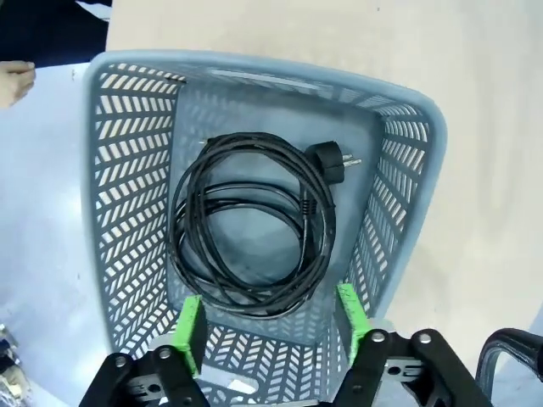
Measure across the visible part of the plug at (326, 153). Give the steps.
True size ~ 3.2 cm
Opposite edges: (316, 144), (344, 171)
Apparent size = sqrt((344 - 316)**2 + (171 - 144)**2) = 39 px
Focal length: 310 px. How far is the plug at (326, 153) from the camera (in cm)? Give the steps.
Depth = focal length * true size / apparent size = 310 * 3.2 / 39 = 25.4 cm
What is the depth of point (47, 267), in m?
1.59
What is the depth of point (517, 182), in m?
0.25
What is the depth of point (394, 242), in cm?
17.8
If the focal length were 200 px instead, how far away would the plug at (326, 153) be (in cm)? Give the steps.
Depth = focal length * true size / apparent size = 200 * 3.2 / 39 = 16.4 cm
